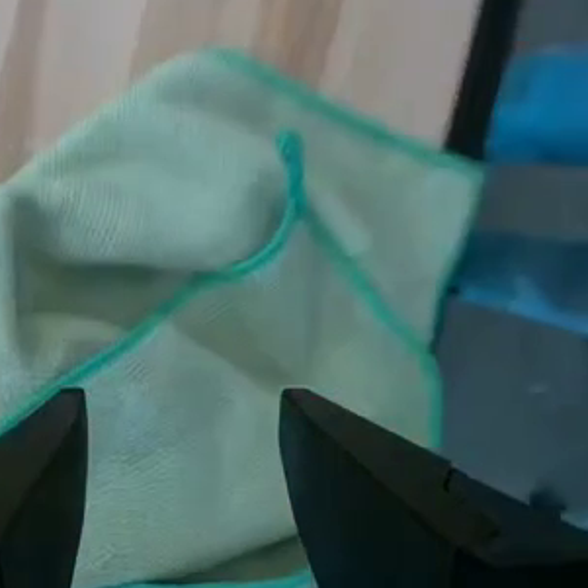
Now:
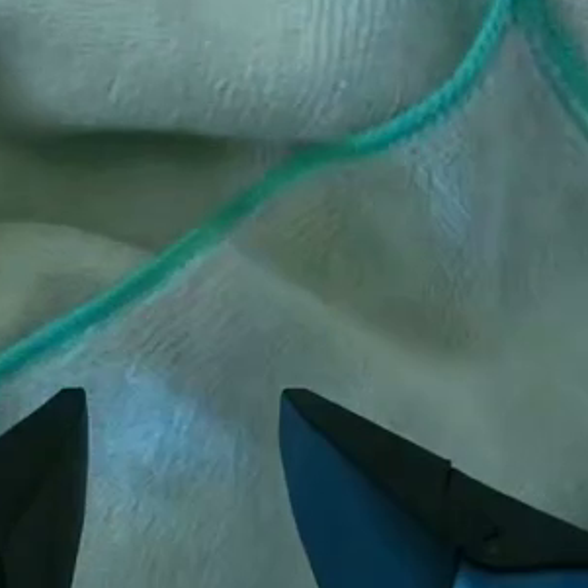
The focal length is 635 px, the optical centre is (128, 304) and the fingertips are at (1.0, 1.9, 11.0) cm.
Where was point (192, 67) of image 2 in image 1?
[146, 233]
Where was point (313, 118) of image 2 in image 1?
[206, 260]
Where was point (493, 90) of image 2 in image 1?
[290, 248]
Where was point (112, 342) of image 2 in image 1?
[112, 376]
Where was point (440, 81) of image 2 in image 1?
[266, 243]
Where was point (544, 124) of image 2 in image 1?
[316, 265]
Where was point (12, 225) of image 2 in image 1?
[53, 314]
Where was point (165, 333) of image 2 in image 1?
[139, 371]
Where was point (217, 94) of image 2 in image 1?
[159, 247]
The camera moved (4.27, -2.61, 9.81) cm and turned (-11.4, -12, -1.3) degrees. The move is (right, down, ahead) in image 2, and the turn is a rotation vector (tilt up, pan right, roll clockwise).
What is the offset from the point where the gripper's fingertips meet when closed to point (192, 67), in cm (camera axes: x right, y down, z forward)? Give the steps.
In image 1: (146, 233)
Lens distortion: small
With the camera's turn undone = (146, 233) rotated by (11.4, 12, 1.3) degrees = (289, 98)
Disparity in x = 289 − 192 = 97 px
Pixels from centre = 289 − 128 = 161 px
Depth = (focal length × move right − pixels from centre × move ahead) ÷ disparity = (635 × 4.27 − 161 × 9.81) ÷ 97 = (2711.45 − 1579.41) ÷ 97 = 1132.04 ÷ 97 = 11.7 cm
Right of the camera = (x − centre x) × depth ÷ focal length = (192 − 128) × 11.7 ÷ 635 = 1.2 cm
Down from the camera = (y − centre y) × depth ÷ focal length = (67 − 304) × 11.7 ÷ 635 = -4.4 cm
From the fingertips = (right, down, depth) − fingertips = (1.2, -4.4, 11.7) − (1.0, 1.9, 11.0) = (0.2, -6.3, 0.7) cm
Between the fingers? no
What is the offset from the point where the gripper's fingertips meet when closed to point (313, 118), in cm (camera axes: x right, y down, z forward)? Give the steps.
In image 1: (206, 260)
Lens distortion: small
With the camera's turn undone = (206, 260) rotated by (11.4, 12, 1.3) degrees = (355, 127)
Disparity in x = 355 − 313 = 42 px
Pixels from centre = 355 − 128 = 227 px
Depth = (focal length × move right − pixels from centre × move ahead) ÷ disparity = (635 × 4.27 − 227 × 9.81) ÷ 42 = (2711.45 − 2226.87) ÷ 42 = 484.58 ÷ 42 = 11.5 cm
Right of the camera = (x − centre x) × depth ÷ focal length = (313 − 128) × 11.5 ÷ 635 = 3.4 cm
Down from the camera = (y − centre y) × depth ÷ focal length = (118 − 304) × 11.5 ÷ 635 = -3.4 cm
From the fingertips = (right, down, depth) − fingertips = (3.4, -3.4, 11.5) − (1.0, 1.9, 11.0) = (2.4, -5.3, 0.5) cm
Between the fingers? no
